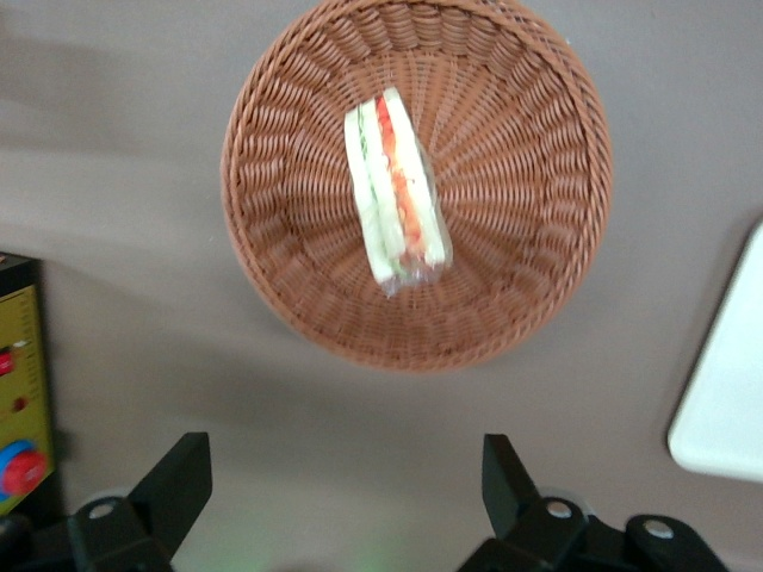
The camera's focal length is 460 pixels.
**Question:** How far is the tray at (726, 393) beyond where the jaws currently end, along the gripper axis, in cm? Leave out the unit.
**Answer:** 26.2

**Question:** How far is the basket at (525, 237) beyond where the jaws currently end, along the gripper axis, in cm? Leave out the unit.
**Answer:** 24.0

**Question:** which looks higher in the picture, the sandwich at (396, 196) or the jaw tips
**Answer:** the sandwich at (396, 196)

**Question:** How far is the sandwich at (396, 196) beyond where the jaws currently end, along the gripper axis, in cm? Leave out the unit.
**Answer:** 15.6

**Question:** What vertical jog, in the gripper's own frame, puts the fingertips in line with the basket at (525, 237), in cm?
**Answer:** 6.0 up

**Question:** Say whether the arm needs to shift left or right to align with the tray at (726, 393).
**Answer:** right

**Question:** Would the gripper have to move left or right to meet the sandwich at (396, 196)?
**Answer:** right

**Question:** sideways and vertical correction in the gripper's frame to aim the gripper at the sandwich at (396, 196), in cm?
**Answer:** 2.1 right and 9.1 up

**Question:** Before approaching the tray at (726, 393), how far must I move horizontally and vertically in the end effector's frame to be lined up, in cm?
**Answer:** 34.0 right and 9.0 down

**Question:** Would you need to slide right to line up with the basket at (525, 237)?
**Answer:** yes

